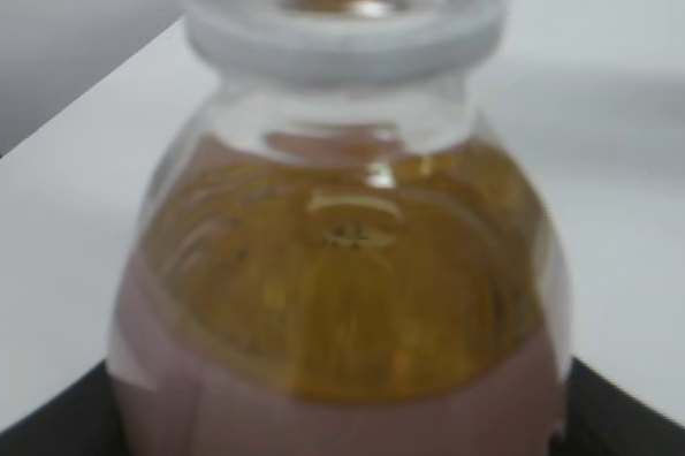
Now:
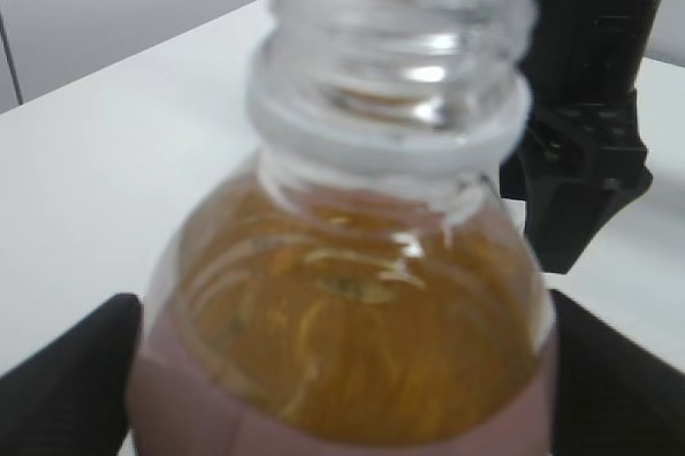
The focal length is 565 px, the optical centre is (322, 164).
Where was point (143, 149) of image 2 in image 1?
[122, 184]
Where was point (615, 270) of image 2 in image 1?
[616, 197]
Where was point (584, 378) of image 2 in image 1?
on the gripper
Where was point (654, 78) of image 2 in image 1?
out of view
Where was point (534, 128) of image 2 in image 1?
moved
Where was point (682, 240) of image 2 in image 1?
[683, 148]
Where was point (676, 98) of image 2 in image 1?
out of view
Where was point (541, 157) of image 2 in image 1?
moved
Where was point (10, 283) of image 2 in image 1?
[12, 351]
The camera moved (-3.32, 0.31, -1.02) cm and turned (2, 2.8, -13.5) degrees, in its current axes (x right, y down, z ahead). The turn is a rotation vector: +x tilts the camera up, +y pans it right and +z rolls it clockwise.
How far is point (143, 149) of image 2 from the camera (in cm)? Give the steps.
Match in image 1: (122, 184)
Lens distortion: small
Without the rotation = (122, 184) rotated by (-2, -2.8, 13.5) degrees = (89, 153)
Shift in x = 89 - 143 = -54 px
Pixels from centre = 89 - 322 = -233 px
Depth = (focal length * move right - pixels from centre * move ahead) / shift = (565 * (-3.32) - (-233) * (-1.02)) / (-54) = (-1875.8 - 237.66) / (-54) = -2113.46 / (-54) = 39.1 cm
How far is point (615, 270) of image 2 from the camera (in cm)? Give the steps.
Match in image 1: (616, 197)
Lens distortion: small
Without the rotation = (616, 197) rotated by (-2, -2.8, 13.5) degrees = (566, 279)
Shift in x = 566 - 615 = -49 px
Pixels from centre = 566 - 322 = 244 px
Depth = (focal length * move right - pixels from centre * move ahead) / shift = (565 * (-3.32) - 244 * (-1.02)) / (-49) = (-1875.8 - (-248.88)) / (-49) = -1626.92 / (-49) = 33.2 cm
